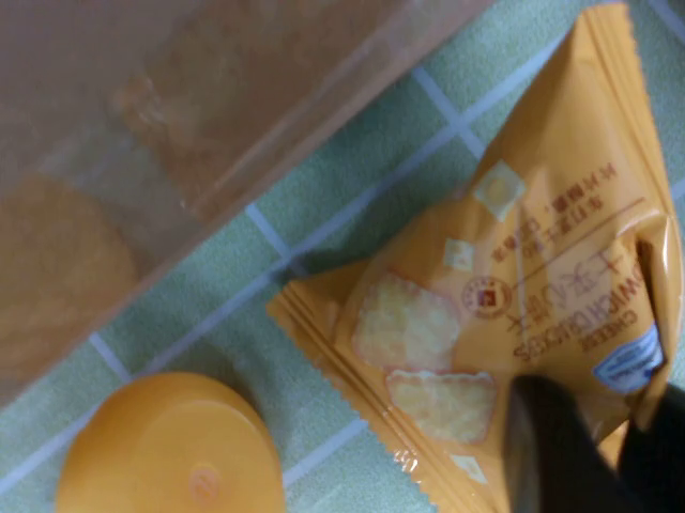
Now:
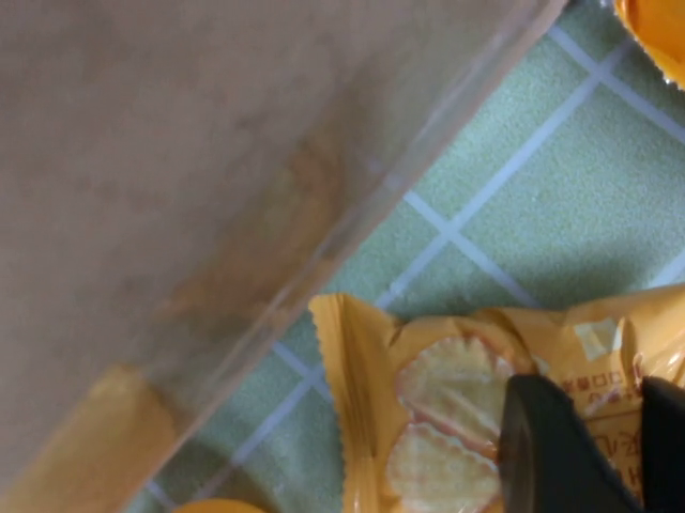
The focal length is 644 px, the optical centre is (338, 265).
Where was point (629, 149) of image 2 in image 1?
[655, 65]
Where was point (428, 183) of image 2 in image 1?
[446, 68]
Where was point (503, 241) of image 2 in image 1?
hidden
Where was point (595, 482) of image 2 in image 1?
on the gripper
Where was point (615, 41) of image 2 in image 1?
out of view
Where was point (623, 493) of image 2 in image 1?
on the gripper
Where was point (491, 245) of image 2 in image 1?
hidden
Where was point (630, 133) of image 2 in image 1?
[659, 49]
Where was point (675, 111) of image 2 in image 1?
out of view
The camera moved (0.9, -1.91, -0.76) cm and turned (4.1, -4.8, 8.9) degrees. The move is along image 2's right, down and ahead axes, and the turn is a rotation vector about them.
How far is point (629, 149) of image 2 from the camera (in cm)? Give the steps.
Match in image 1: (655, 65)
Lens distortion: small
Without the rotation = (655, 65) rotated by (-4.1, 4.8, -8.9) degrees = (684, 55)
Shift in y = 55 - 149 = -94 px
Pixels from centre = 55 - 265 = -210 px
Depth = (focal length × move down - pixels from centre × move ahead) / shift = (644 × (-1.91) - (-210) × (-0.76)) / (-94) = (-1230.04 - 159.6) / (-94) = -1389.64 / (-94) = 14.8 cm
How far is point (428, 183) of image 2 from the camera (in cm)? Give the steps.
Match in image 1: (446, 68)
Lens distortion: small
Without the rotation = (446, 68) rotated by (-4.1, 4.8, -8.9) degrees = (471, 96)
Shift in y = 96 - 183 = -87 px
Pixels from centre = 96 - 265 = -169 px
Depth = (focal length × move down - pixels from centre × move ahead) / shift = (644 × (-1.91) - (-169) × (-0.76)) / (-87) = (-1230.04 - 128.44) / (-87) = -1358.48 / (-87) = 15.6 cm
